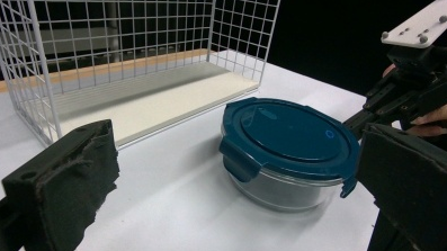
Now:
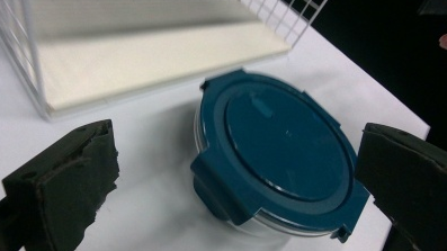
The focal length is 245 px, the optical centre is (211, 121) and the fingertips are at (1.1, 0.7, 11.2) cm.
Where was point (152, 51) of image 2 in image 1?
[143, 109]
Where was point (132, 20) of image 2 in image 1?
[123, 94]
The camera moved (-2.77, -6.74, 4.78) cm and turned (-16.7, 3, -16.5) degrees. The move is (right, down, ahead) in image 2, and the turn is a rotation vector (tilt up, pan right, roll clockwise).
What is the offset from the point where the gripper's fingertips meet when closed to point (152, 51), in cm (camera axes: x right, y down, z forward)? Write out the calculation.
In image 1: (143, 109)
Lens distortion: small
Corrected for the turn = (143, 109) rotated by (16.7, -3, 16.5) degrees = (141, 11)
Parallax in y = 11 - 51 = -40 px
Pixels from centre = 11 - 121 = -110 px
Depth = (focal length × move down - pixels from centre × move ahead) / parallax = (245 × (-6.74) - (-110) × 4.78) / (-40) = (-1651.3 - (-525.8)) / (-40) = -1125.5 / (-40) = 28.1 cm
Right of the camera = (x - centre x) × depth / focal length = (152 - 211) × 28.1 / 245 = -6.8 cm
Down from the camera = (y - centre y) × depth / focal length = (51 - 121) × 28.1 / 245 = -8.0 cm
Offset = (right, down, depth) - fingertips = (-6.8, -8.0, 28.1) - (1.1, 0.7, 11.2) = (-7.9, -8.7, 16.9) cm
Is that point where the fingertips would close? no
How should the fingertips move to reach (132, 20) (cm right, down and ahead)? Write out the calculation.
In image 1: (123, 94)
Lens distortion: small
Corrected for the turn = (123, 94) rotated by (16.7, -3, 16.5) degrees = (123, -13)
Parallax in y = -13 - 20 = -33 px
Pixels from centre = -13 - 121 = -134 px
Depth = (focal length × move down - pixels from centre × move ahead) / parallax = (245 × (-6.74) - (-134) × 4.78) / (-33) = (-1651.3 - (-640.52)) / (-33) = -1010.78 / (-33) = 30.6 cm
Right of the camera ≈ -10.0 cm
Down from the camera ≈ -12.7 cm
Offset = (right, down, depth) - fingertips = (-10.0, -12.7, 30.6) - (1.1, 0.7, 11.2) = (-11.1, -13.4, 19.4) cm
Is that point where the fingertips would close? no
